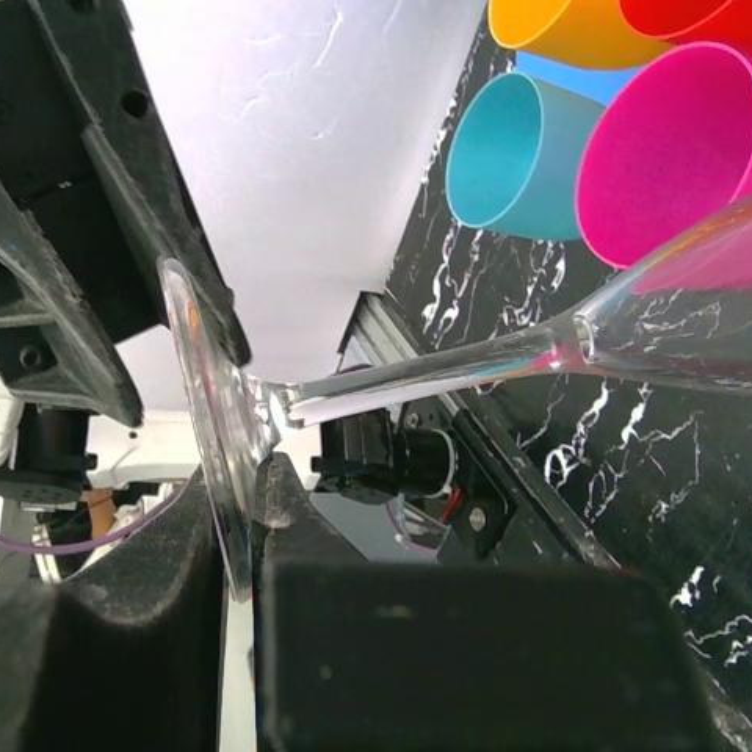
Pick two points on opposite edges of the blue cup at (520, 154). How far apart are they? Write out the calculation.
True span ≈ 8.0 cm
Endpoints: (507, 233), (534, 78)
Span in the image = √((534 − 507)² + (233 − 78)²) = 157 px
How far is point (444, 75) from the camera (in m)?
0.741
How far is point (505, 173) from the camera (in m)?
0.400
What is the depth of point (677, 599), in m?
0.409
